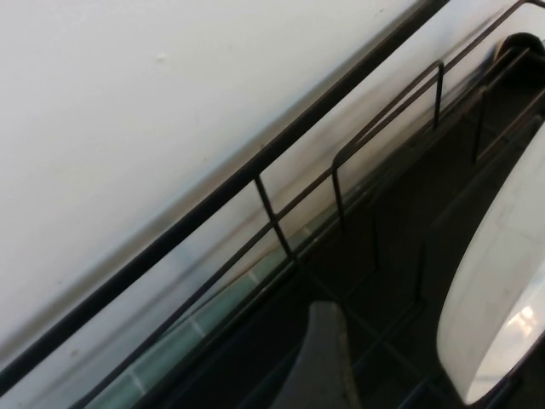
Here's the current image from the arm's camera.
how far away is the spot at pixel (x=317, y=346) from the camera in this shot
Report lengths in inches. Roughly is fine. Looks like 4 inches.
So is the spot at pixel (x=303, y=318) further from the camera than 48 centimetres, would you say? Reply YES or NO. NO
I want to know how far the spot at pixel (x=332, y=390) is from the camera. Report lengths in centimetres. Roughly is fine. The spot at pixel (x=332, y=390) sits about 8 centimetres away.
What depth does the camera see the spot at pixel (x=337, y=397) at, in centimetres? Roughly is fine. Its depth is about 8 centimetres.
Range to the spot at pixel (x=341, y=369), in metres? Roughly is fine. Roughly 0.08 metres from the viewpoint.
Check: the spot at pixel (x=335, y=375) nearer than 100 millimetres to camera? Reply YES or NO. YES
